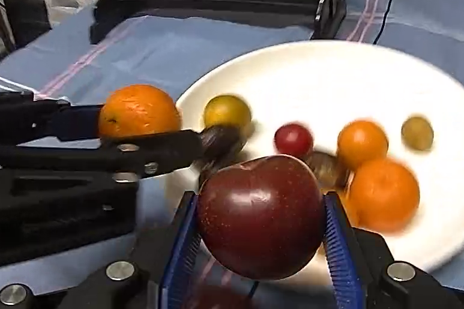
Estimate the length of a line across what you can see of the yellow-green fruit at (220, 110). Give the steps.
Actual size ≈ 3.6 cm
Edges: (204, 109), (251, 114)
Size in the image = √((251 − 204)² + (114 − 109)²) = 47 px
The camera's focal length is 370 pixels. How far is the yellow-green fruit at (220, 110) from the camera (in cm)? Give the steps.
Depth = focal length × actual size / size in the image = 370 × 3.6 / 47 = 28.3 cm
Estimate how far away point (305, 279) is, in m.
0.17
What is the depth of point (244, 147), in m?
0.30
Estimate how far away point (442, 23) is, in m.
0.45
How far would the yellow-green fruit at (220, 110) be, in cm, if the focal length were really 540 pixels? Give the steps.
Depth = focal length × actual size / size in the image = 540 × 3.6 / 47 = 41.4 cm
